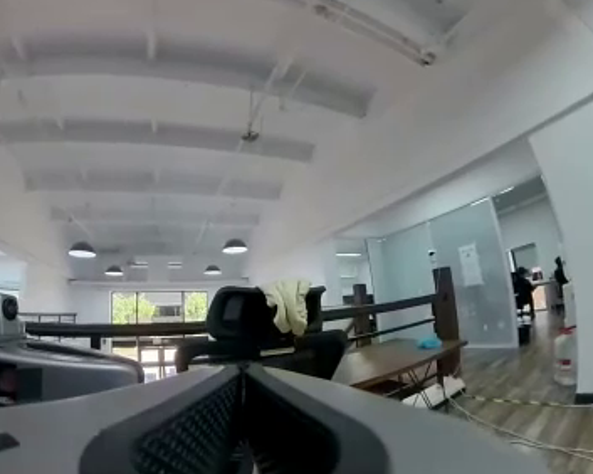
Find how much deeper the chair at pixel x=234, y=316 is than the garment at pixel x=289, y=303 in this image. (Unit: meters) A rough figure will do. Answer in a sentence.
Relative to the garment at pixel x=289, y=303, the chair at pixel x=234, y=316 is further back by 0.1 m.
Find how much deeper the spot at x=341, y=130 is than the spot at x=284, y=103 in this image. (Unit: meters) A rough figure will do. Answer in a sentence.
Relative to the spot at x=284, y=103, the spot at x=341, y=130 is further back by 0.9 m.
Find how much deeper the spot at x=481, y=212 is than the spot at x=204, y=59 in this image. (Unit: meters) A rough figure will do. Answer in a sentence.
Relative to the spot at x=204, y=59, the spot at x=481, y=212 is further back by 1.4 m.
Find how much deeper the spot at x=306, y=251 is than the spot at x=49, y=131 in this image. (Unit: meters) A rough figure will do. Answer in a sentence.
Relative to the spot at x=49, y=131, the spot at x=306, y=251 is further back by 2.7 m.
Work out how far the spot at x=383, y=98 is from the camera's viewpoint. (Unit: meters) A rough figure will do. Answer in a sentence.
Looking through the camera, the spot at x=383, y=98 is about 3.3 m away.
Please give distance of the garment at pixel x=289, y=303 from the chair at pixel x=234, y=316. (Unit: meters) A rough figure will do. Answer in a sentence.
The distance separating the garment at pixel x=289, y=303 and the chair at pixel x=234, y=316 is roughly 0.2 m.
